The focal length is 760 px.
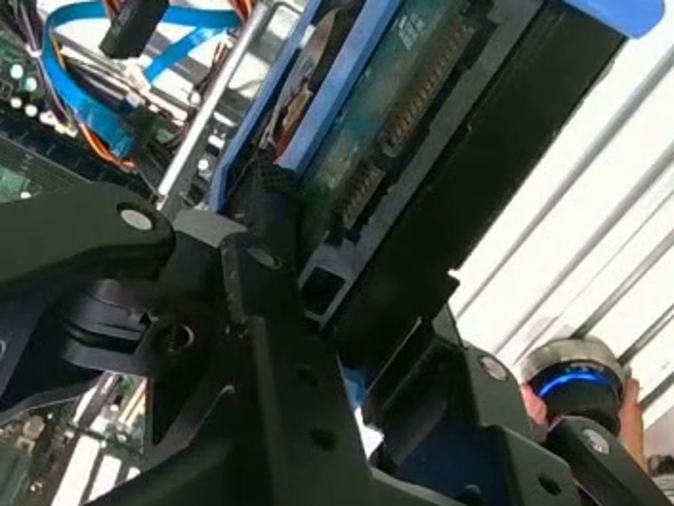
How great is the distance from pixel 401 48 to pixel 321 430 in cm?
7.9

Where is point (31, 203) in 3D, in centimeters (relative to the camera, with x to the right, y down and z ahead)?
(-4.1, -0.7, 9.9)

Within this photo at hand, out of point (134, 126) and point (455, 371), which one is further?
point (134, 126)

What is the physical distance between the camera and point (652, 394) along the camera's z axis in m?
0.55

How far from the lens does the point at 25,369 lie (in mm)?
98

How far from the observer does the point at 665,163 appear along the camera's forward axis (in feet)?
1.52

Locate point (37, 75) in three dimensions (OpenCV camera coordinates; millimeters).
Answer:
(-166, -99, 413)

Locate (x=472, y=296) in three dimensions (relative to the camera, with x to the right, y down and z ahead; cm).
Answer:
(8.9, 2.9, 51.1)

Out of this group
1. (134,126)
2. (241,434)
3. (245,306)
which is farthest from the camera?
(134,126)

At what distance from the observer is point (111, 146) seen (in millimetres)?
390

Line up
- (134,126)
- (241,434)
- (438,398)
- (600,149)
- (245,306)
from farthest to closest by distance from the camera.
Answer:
(600,149)
(134,126)
(438,398)
(245,306)
(241,434)

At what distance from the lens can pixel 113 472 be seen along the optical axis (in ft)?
1.75

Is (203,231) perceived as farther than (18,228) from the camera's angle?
Yes

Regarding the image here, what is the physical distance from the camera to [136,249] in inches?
4.13

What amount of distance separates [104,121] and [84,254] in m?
0.30

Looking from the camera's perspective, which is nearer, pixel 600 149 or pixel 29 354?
pixel 29 354

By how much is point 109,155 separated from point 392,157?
1.013 ft

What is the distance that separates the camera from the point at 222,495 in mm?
76

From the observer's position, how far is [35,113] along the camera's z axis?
0.42 meters

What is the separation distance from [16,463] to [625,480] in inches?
18.58

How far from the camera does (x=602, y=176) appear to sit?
468 millimetres

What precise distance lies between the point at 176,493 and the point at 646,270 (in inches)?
18.75

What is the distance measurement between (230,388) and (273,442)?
0.02m
